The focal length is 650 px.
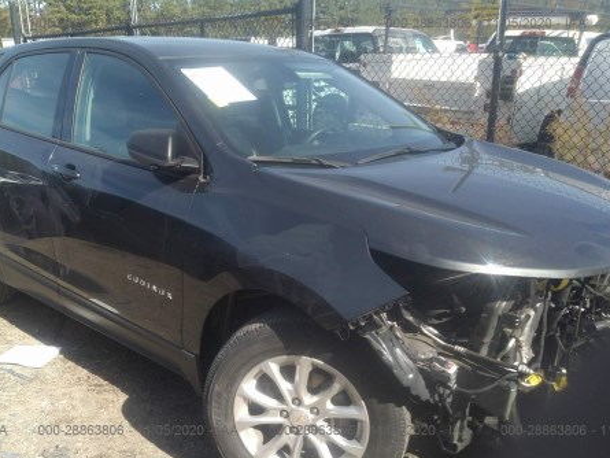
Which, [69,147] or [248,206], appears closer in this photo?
[248,206]

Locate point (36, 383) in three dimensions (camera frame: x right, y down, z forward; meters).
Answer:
(-1.46, 0.84, 3.43)

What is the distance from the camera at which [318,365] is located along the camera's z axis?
2.37m

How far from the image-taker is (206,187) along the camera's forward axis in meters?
2.67

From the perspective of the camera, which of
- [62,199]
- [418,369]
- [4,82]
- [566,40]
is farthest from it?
[566,40]

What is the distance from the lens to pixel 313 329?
236cm

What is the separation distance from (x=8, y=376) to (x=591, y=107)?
5.39 m

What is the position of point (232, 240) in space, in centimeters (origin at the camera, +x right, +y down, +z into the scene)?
(-28, 5, 251)

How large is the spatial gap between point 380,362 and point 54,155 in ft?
6.89

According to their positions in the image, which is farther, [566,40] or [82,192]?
[566,40]

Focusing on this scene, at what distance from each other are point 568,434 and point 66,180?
2514 mm

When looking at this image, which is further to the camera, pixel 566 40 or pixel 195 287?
pixel 566 40

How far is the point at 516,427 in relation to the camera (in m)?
2.39

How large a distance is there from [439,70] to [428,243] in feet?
24.0

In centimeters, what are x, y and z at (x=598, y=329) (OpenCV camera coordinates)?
(115, 40, 263)

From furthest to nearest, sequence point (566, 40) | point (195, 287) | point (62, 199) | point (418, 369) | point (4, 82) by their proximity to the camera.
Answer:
point (566, 40), point (4, 82), point (62, 199), point (195, 287), point (418, 369)

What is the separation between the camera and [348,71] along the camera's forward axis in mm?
4030

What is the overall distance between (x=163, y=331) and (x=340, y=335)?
1022mm

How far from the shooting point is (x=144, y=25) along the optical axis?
26.6 feet

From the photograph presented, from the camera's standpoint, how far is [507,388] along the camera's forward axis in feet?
7.18

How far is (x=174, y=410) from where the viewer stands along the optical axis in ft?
10.5

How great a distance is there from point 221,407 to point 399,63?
734 centimetres

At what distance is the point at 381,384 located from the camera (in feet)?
7.52
